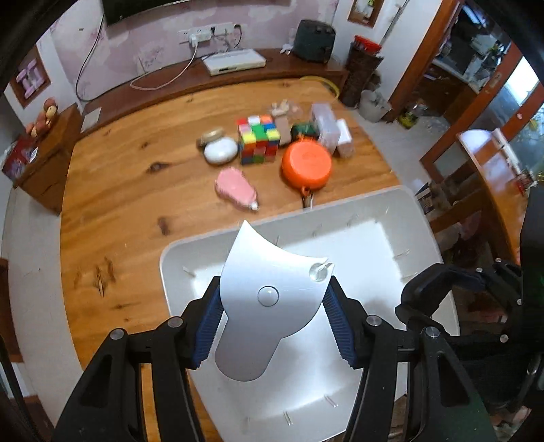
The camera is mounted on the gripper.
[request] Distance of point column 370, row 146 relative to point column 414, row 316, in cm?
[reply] Straight line: 35.7 centimeters.
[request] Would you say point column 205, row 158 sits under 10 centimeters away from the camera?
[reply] No.
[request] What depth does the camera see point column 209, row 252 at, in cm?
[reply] Its depth is about 21.2 centimeters.
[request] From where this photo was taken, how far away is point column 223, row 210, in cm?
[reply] 28.2 centimeters.
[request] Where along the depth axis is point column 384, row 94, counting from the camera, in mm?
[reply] 1270 millimeters, roughly.
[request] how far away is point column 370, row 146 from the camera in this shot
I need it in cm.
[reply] Roughly 37.2 centimeters.
